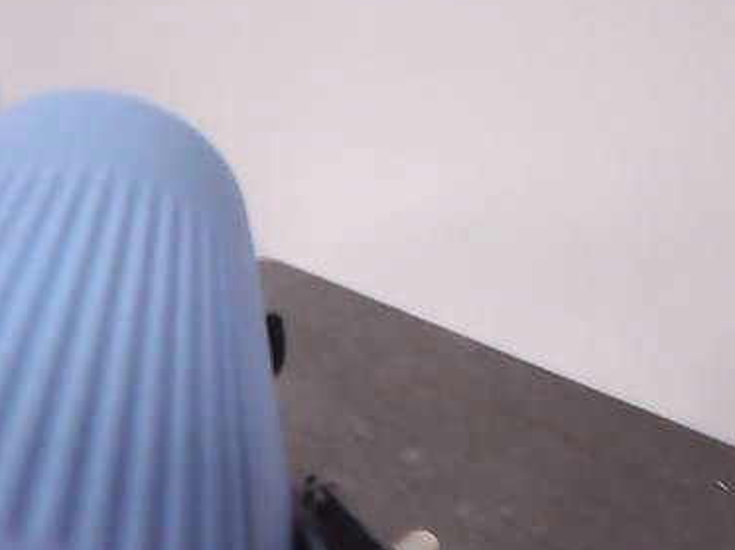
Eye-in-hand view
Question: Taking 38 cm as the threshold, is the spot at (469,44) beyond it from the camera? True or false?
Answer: true

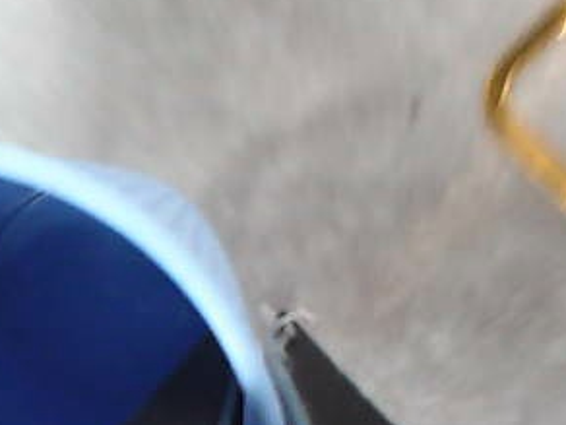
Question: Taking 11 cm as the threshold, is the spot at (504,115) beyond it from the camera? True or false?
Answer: true

